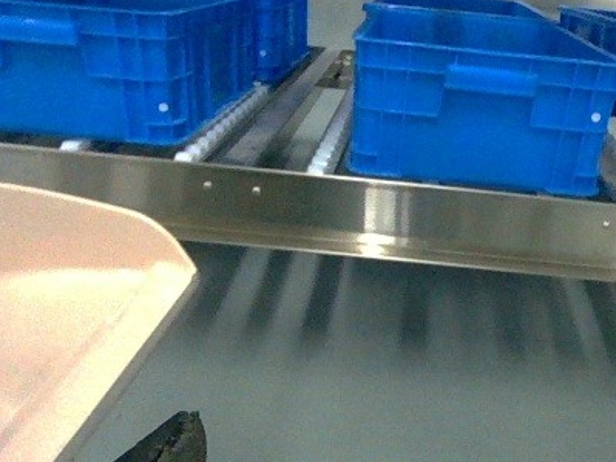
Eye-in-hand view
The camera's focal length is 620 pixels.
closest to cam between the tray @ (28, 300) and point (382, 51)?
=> Between point (382, 51) and the tray @ (28, 300), the nearer to the camera turns out to be the tray @ (28, 300).
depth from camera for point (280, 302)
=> Point (280, 302) lies at roughly 113.1 centimetres from the camera.
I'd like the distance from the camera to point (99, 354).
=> The camera is separated from point (99, 354) by 26.8 centimetres.
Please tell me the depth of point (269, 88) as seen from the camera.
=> The camera is separated from point (269, 88) by 125.9 centimetres.
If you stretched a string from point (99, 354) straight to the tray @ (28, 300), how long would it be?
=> The Euclidean distance from point (99, 354) to the tray @ (28, 300) measures 6.5 centimetres.
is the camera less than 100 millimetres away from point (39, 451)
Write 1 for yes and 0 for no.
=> 0
